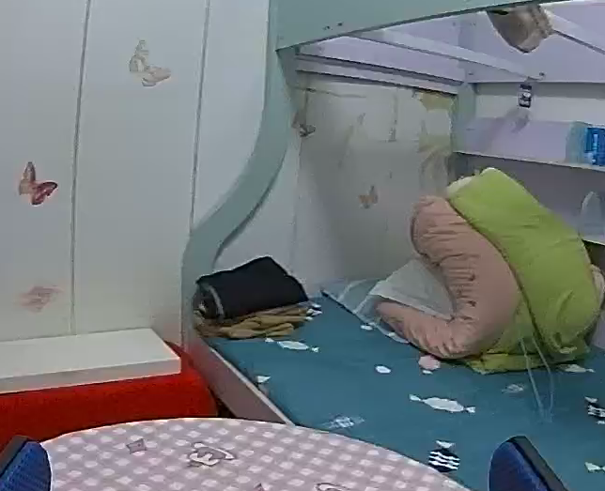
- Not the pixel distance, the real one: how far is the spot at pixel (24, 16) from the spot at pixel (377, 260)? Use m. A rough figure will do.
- 1.6m.
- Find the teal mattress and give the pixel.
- (552, 429)
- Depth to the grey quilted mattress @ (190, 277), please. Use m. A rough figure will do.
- Not found.
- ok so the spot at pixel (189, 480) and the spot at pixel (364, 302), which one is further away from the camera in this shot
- The spot at pixel (364, 302).
